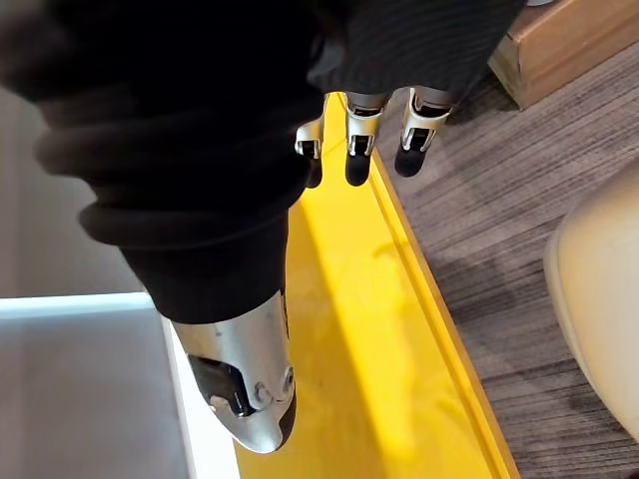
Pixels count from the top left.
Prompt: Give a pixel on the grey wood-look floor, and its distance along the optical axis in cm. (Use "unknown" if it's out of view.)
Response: (498, 200), 52.4cm

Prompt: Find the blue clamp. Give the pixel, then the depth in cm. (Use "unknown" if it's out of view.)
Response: unknown

